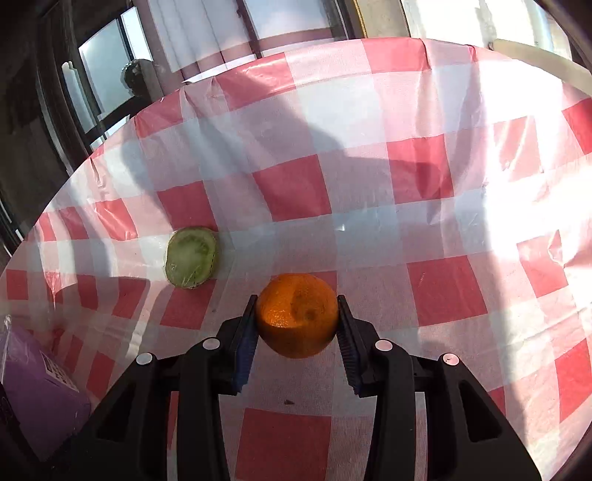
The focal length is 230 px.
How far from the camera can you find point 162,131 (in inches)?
6.20

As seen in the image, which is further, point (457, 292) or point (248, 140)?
point (248, 140)

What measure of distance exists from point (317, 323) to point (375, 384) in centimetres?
3.8

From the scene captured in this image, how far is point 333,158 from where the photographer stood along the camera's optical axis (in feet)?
0.57

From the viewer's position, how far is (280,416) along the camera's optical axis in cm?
10.8

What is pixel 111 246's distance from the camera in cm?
23.2

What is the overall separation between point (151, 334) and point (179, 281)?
0.06m

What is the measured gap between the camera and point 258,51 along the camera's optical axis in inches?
12.89

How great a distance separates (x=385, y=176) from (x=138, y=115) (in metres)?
0.23

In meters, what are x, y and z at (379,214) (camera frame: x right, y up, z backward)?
(0.073, 0.028, -0.191)

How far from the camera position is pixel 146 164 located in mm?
175

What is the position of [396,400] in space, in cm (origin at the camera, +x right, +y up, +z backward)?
(2.7, -4.3, -4.8)

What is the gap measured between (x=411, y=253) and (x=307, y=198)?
0.10 metres

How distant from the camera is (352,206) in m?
0.20

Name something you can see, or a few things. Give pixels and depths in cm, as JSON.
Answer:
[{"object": "red-and-white checked tablecloth", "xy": [370, 207], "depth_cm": 19.3}]

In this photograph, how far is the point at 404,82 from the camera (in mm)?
125

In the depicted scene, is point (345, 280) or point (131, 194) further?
point (131, 194)
